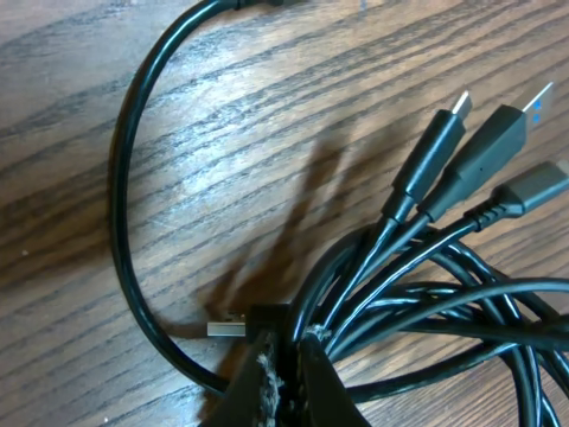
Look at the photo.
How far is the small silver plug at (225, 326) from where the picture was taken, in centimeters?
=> 13.1 cm
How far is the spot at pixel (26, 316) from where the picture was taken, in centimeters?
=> 11.0 cm
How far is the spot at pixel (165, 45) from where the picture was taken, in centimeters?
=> 11.3 cm
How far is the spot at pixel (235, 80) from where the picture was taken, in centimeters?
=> 12.2 cm
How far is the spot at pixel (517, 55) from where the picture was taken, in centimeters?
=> 16.8 cm
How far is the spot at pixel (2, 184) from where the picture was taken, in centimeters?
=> 10.3 cm
